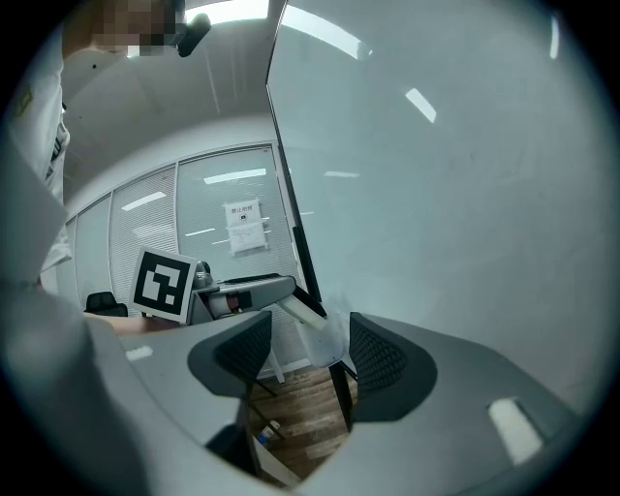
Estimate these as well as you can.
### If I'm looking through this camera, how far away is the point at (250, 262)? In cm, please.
about 119.6cm

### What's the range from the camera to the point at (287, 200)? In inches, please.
about 52.7in

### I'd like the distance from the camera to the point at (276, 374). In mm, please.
about 1014mm

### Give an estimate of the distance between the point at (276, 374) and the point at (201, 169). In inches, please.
about 80.3in

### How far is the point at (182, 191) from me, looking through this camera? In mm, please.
about 1085mm

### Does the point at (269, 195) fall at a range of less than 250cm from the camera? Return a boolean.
true

